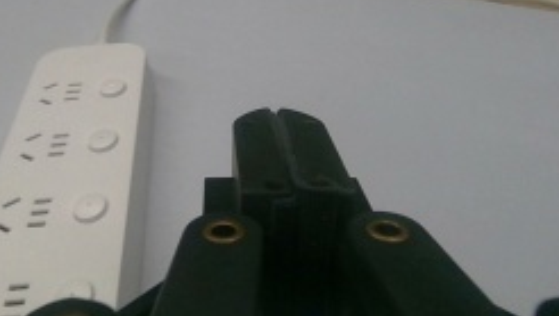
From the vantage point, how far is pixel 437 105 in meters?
0.314

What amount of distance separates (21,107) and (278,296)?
23.2 cm

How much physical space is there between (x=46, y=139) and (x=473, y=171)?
0.225m

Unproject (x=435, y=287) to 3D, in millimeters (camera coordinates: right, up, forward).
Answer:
(18, -15, 63)

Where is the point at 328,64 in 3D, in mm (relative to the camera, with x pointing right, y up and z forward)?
(33, 64, 342)

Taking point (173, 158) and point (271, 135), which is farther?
point (173, 158)

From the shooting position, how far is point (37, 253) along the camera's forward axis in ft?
0.635

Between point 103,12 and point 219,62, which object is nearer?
point 219,62

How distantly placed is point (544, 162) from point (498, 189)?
0.035 meters

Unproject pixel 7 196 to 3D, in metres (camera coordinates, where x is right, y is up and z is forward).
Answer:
(-0.124, -0.018, 0.214)

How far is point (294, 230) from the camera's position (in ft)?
0.263

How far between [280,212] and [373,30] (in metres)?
0.320

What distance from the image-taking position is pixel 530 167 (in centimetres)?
28.2

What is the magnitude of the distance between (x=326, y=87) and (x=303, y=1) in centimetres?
11.5

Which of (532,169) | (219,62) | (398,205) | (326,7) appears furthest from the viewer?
(326,7)

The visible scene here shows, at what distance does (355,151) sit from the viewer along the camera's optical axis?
0.936ft

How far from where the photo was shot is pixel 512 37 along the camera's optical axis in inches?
14.48

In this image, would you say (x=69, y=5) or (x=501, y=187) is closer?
(x=501, y=187)

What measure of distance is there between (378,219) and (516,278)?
7.35 inches

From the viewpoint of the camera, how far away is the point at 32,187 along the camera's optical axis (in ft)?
0.714

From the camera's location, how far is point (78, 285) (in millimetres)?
185

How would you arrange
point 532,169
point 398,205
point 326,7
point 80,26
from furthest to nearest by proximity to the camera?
point 326,7 > point 80,26 > point 532,169 > point 398,205

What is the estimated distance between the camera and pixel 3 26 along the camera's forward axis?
0.366m
